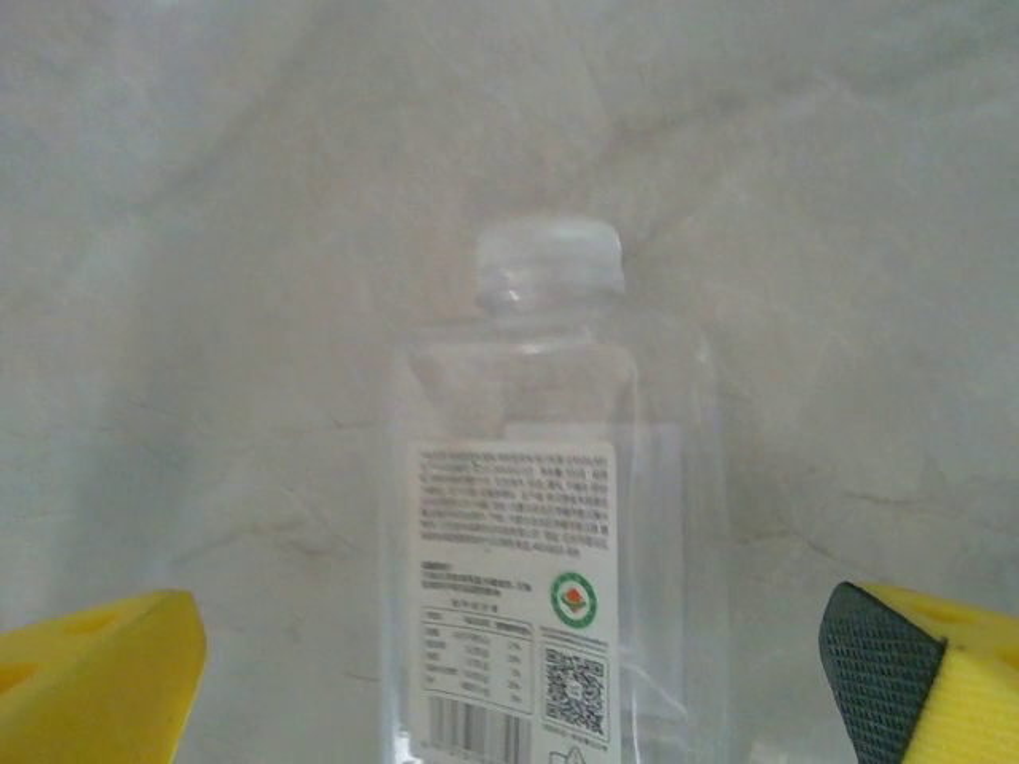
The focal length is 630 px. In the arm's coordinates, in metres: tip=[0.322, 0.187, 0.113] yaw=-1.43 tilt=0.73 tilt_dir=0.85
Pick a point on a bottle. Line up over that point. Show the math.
Bottle: pixel (558, 613)
Going straight down, the gripper lands at: (626, 559)
Offset right in the picture ≈ -0.017 m
Offset up in the picture ≈ -0.015 m
Picture right, in the arm's axes = (cos(yaw), sin(yaw)) = (cos(-1.43), sin(-1.43)) = (0.140, -0.990)
Picture up, in the arm's axes = (-sin(yaw), cos(yaw)) = (0.990, 0.140)
Move = offset right × picture right + offset up × picture up = -0.017 × (0.140, -0.990) + (-0.015) × (0.990, 0.140) = (-0.017, 0.015) m
Goal = tip + move = (0.322, 0.187) + (-0.017, 0.015) = (0.305, 0.202) m
Length of the move = √((-0.017)² + 0.015²) = 0.023 m
Lined up to begin with (within 0.02 m)? 0.023 ≥ 0.02, so no
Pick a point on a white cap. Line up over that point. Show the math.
White cap: pixel (529, 253)
Going straight down, the gripper lands at: (626, 559)
Offset right in the picture ≈ -0.048 m
Offset up in the picture ≈ 0.087 m
Picture right, in the arm's axes = (cos(yaw), sin(yaw)) = (cos(-1.43), sin(-1.43)) = (0.140, -0.990)
Picture up, in the arm's axes = (-sin(yaw), cos(yaw)) = (0.990, 0.140)
Move = offset right × picture right + offset up × picture up = -0.048 × (0.140, -0.990) + 0.087 × (0.990, 0.140) = (0.079, 0.060) m
Goal = tip + move = (0.322, 0.187) + (0.079, 0.060) = (0.401, 0.247) m
Length of the move = √(0.079² + 0.060²) = 0.099 m
Lined up to begin with (within 0.02 m)? 0.099 ≥ 0.02, so no
